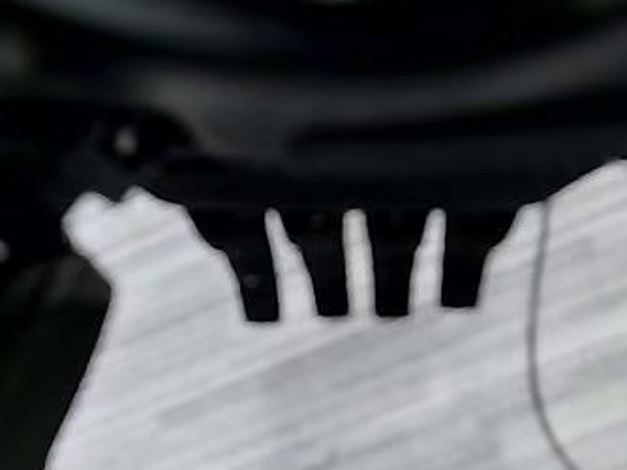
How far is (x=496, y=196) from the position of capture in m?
0.074

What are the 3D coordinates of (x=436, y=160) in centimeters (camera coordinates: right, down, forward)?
(1.4, -0.8, 6.5)

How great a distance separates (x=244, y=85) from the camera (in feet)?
0.178

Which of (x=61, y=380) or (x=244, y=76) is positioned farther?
(x=61, y=380)

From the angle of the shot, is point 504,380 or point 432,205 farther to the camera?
point 504,380

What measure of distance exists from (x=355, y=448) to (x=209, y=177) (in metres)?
0.611

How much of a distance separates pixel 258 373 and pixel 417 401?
196 mm

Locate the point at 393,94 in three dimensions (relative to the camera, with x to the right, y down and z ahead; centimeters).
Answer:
(0.8, -1.3, 5.4)

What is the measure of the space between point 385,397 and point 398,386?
2.0 centimetres

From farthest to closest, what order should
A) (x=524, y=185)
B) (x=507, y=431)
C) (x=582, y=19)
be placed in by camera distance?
(x=507, y=431), (x=524, y=185), (x=582, y=19)

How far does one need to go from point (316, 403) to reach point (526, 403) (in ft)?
0.796

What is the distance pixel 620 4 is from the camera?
48 mm

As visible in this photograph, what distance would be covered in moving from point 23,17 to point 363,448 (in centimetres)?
63.1

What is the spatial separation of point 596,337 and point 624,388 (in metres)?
0.063

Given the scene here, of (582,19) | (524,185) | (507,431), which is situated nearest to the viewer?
(582,19)

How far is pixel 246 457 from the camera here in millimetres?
655

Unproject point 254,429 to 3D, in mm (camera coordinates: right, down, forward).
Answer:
(-71, 231, 662)

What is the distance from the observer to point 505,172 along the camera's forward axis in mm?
67

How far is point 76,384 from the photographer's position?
3.22 inches

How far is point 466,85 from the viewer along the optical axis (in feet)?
0.175

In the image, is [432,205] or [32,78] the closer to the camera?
[32,78]

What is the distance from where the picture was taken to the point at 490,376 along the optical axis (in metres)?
0.605

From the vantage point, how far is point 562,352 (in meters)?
0.593
